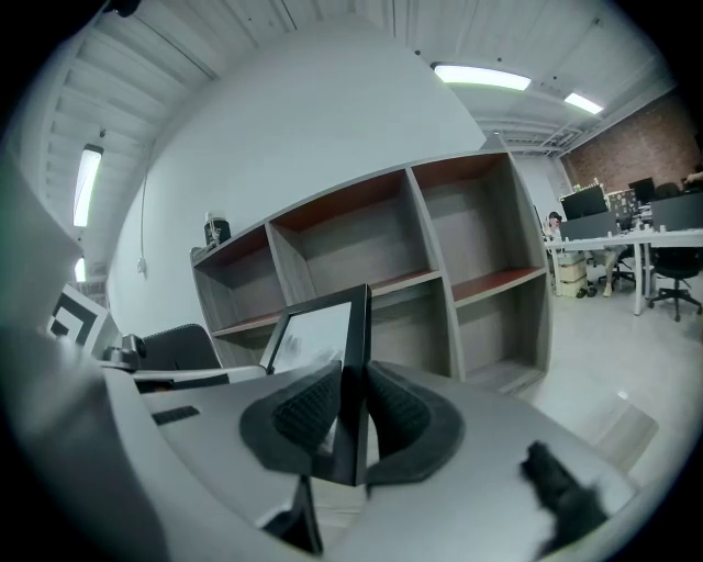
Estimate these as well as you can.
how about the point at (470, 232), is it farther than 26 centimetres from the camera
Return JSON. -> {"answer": true}
